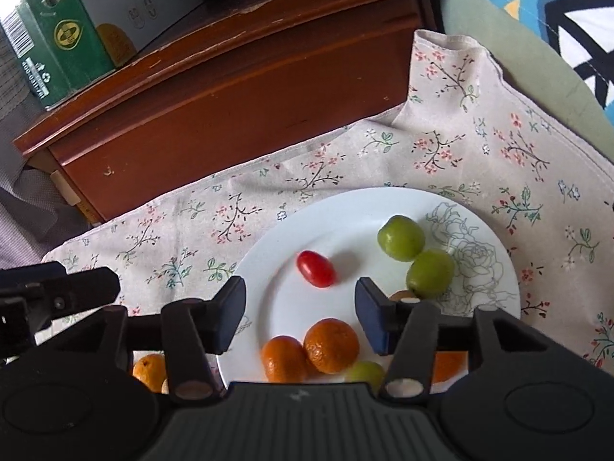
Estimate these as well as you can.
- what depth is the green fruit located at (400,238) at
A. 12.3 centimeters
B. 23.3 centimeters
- B.
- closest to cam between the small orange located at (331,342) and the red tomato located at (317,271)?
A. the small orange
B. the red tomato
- A.
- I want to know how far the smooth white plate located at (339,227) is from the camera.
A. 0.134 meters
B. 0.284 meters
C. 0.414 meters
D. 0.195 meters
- B.
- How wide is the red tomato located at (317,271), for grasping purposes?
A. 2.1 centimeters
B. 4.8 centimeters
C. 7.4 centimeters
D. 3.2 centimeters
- A.
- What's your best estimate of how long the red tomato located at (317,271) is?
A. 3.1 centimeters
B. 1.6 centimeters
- A.
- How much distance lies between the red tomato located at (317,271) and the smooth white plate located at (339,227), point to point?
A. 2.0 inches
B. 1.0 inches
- A.
